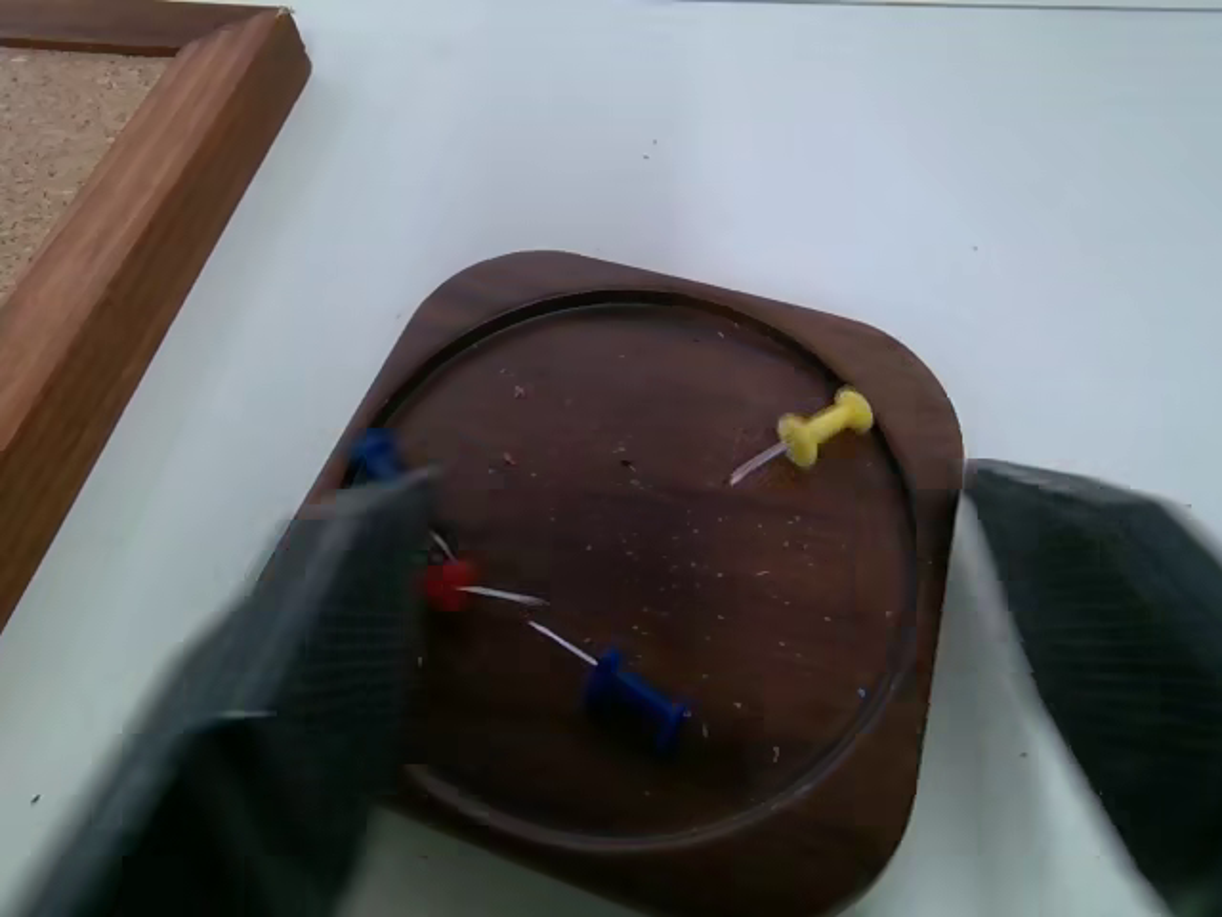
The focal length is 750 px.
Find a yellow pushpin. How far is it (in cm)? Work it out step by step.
Pixel: (823, 426)
Edges: (736, 470), (869, 407)
Apparent span = √((869 − 736)² + (470 − 407)²) = 147 px
Physical span ≈ 2.1 cm
Distance from the camera = focal length × physical span ÷ apparent span = 750 × 2.1 ÷ 147 = 10.7 cm
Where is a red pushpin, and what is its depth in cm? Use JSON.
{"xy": [451, 583], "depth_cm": 10.2}
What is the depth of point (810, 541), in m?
0.10
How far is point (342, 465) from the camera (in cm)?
10.9
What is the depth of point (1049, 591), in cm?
8.1
